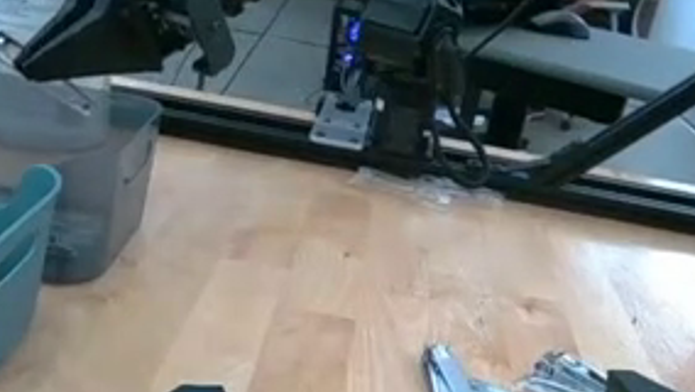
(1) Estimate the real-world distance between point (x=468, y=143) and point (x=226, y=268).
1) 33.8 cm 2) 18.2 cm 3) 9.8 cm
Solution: 1)
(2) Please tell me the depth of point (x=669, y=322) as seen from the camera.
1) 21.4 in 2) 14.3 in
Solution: 1)
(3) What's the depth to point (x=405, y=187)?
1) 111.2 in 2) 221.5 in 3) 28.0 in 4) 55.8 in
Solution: 3)
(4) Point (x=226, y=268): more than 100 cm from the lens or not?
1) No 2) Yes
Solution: 1)
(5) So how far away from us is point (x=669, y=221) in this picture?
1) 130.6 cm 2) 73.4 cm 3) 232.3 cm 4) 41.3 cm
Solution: 2)
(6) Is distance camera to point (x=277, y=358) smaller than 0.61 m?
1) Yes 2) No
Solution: 1)
